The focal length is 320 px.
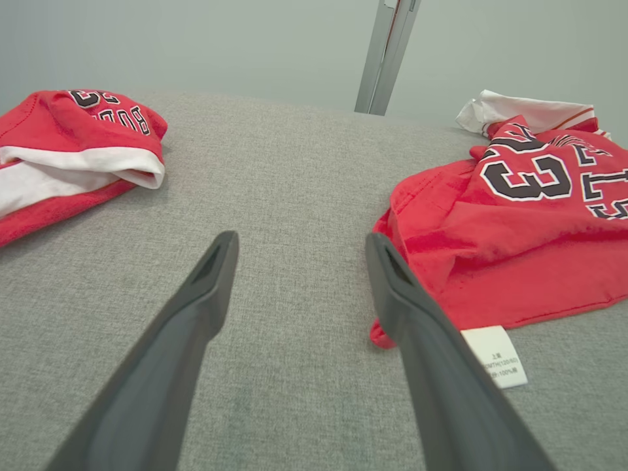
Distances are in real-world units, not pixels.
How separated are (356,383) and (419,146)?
0.276m

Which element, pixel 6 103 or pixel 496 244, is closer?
pixel 496 244

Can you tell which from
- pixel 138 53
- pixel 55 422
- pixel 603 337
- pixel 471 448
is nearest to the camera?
pixel 471 448

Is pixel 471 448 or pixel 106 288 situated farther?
pixel 106 288

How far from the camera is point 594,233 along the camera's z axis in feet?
0.821

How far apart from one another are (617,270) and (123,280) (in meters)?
0.333

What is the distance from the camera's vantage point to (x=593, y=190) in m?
0.285

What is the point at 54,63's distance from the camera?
26.17 inches

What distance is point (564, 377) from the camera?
182mm

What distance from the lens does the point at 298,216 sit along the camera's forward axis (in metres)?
0.236

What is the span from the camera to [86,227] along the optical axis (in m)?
0.200

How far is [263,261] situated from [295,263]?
20 mm

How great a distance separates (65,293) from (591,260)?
0.349 metres

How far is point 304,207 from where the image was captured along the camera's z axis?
24.5 cm

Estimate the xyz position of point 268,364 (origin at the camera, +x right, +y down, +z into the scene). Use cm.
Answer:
(-2.3, 6.5, 16.1)

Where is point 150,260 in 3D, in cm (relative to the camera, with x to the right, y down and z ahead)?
(-10.1, 1.5, 19.0)

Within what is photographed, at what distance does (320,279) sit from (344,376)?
58 millimetres

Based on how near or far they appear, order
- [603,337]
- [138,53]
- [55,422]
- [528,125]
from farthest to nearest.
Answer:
1. [138,53]
2. [528,125]
3. [603,337]
4. [55,422]

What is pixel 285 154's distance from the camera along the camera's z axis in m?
0.299

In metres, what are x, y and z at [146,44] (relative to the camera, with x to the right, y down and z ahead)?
(-0.362, -0.417, 0.645)

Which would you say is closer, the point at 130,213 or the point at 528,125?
the point at 130,213

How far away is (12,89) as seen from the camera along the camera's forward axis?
0.699 meters
